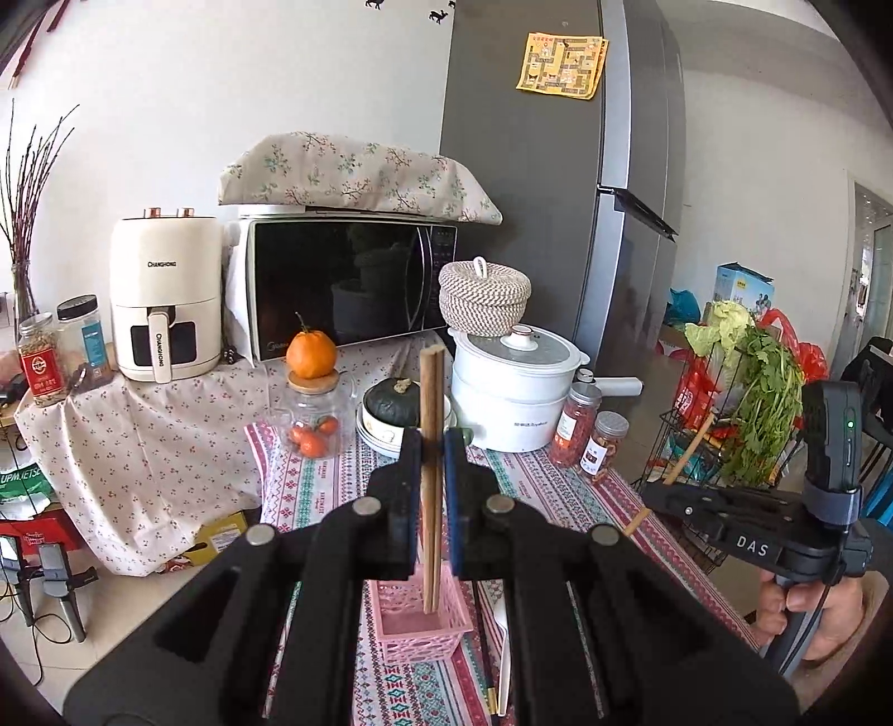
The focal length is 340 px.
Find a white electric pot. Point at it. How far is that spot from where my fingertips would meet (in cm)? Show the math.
Where the fingertips would meet: pixel (430, 441), depth ≈ 13.1 cm
White electric pot: pixel (513, 381), depth ≈ 50.9 cm
Forward = object depth - fingertip depth = 50.9 - 13.1 = 37.8 cm
Right of the fingertips ≈ 12.4 cm
Down from the fingertips ≈ 1.0 cm
Total distance = sqrt(forward^2 + right^2 + down^2) = sqrt(37.8^2 + 12.4^2 + 1.0^2) = 39.8 cm
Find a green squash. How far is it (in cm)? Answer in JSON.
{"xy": [395, 399], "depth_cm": 52.8}
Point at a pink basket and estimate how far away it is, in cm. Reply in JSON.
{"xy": [411, 636], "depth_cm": 19.4}
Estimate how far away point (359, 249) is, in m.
0.60
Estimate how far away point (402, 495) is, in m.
0.09
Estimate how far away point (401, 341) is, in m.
0.79
